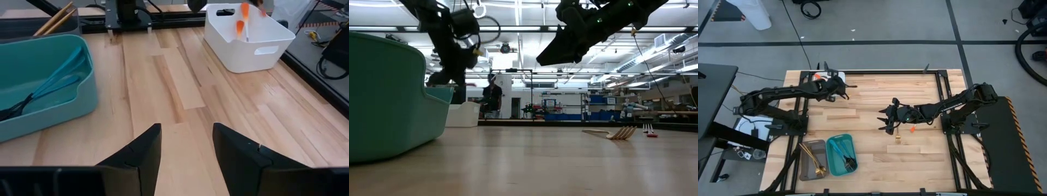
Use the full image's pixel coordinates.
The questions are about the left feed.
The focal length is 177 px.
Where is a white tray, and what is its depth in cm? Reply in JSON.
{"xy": [248, 51], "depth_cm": 35.5}
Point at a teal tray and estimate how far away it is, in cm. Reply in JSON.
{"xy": [54, 117], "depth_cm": 25.8}
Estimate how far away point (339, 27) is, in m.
2.575
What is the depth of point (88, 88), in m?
0.257
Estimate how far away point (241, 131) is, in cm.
29.6
